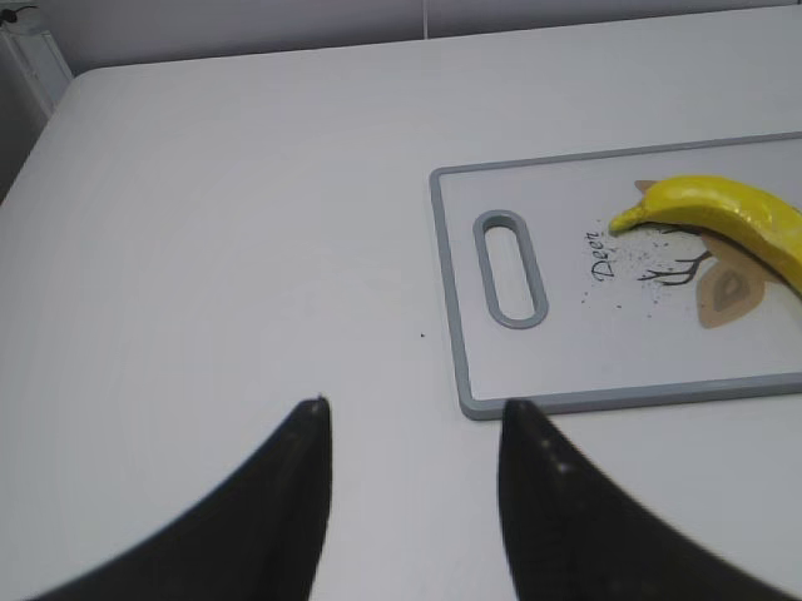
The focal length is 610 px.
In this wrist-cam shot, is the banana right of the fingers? yes
